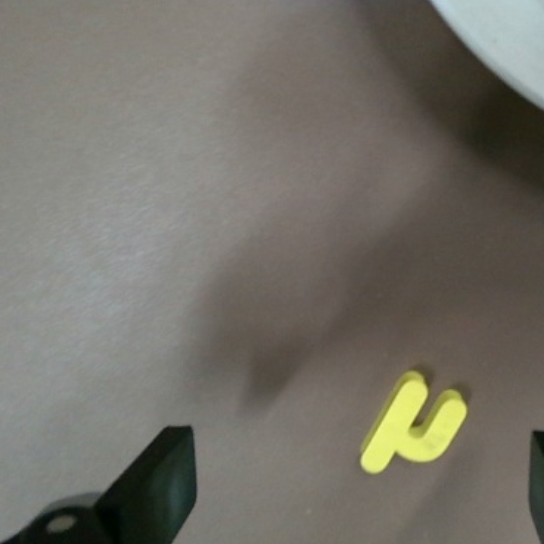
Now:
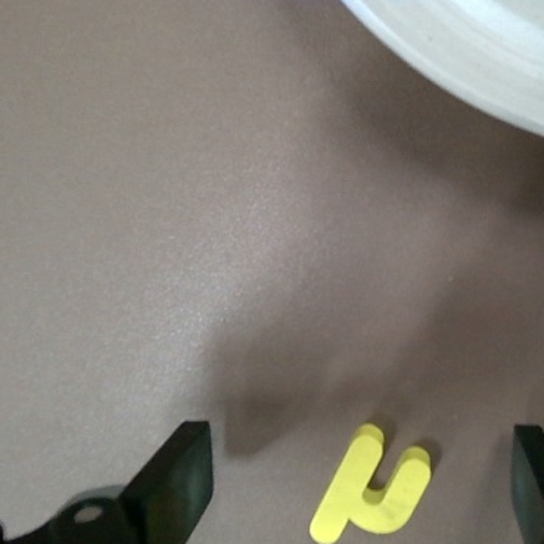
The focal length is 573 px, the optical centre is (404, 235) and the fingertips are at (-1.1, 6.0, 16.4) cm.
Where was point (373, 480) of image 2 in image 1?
[417, 417]
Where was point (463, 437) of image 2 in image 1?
[492, 382]
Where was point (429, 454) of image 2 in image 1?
[463, 395]
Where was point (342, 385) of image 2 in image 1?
[390, 338]
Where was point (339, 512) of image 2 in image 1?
[387, 445]
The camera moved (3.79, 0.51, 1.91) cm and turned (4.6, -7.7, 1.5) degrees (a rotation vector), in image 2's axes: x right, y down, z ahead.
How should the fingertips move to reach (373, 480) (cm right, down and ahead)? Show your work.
Match in image 1: (417, 417)
Lens distortion: small
Without the rotation = (417, 417) rotated by (-4.6, 7.7, -1.5) degrees = (502, 470)
Shift in x = 502 - 373 = 129 px
Pixels from centre = 502 - 404 = 98 px
Depth = (focal length * move right - pixels from centre * move ahead) / shift = (573 * 3.79 - 98 * 1.91) / 129 = (2171.67 - 187.18) / 129 = 1984.49 / 129 = 15.4 cm
Right of the camera = (x - centre x) * depth / focal length = (373 - 404) * 15.4 / 573 = -0.8 cm
Down from the camera = (y - centre y) * depth / focal length = (480 - 235) * 15.4 / 573 = 6.6 cm
Offset = (right, down, depth) - fingertips = (-0.8, 6.6, 15.4) - (-1.1, 6.0, 16.4) = (0.3, 0.6, -1.0) cm
Between the fingers? yes
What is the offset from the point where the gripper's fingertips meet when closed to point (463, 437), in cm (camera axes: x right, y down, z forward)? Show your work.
Match in image 1: (492, 382)
Lens distortion: small
Without the rotation = (492, 382) rotated by (-4.6, 7.7, -1.5) degrees = (581, 434)
Shift in x = 581 - 463 = 118 px
Pixels from centre = 581 - 404 = 177 px
Depth = (focal length * move right - pixels from centre * move ahead) / shift = (573 * 3.79 - 177 * 1.91) / 118 = (2171.67 - 338.07) / 118 = 1833.6 / 118 = 15.5 cm
Right of the camera = (x - centre x) * depth / focal length = (463 - 404) * 15.5 / 573 = 1.6 cm
Down from the camera = (y - centre y) * depth / focal length = (437 - 235) * 15.5 / 573 = 5.5 cm
Offset = (right, down, depth) - fingertips = (1.6, 5.5, 15.5) - (-1.1, 6.0, 16.4) = (2.7, -0.5, -0.9) cm
Between the fingers? maybe
